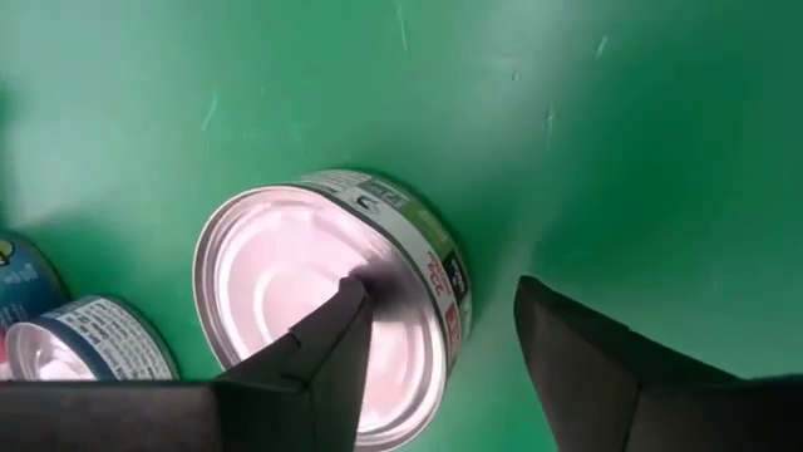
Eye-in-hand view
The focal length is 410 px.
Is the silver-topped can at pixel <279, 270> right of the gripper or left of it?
Left
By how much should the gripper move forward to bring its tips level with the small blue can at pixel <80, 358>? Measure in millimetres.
54 mm
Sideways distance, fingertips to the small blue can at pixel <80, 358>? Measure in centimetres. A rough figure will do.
Left: 16 cm
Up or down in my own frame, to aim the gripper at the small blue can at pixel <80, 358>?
Down
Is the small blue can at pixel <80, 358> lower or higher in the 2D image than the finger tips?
Lower
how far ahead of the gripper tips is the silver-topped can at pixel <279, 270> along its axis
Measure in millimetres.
11 mm
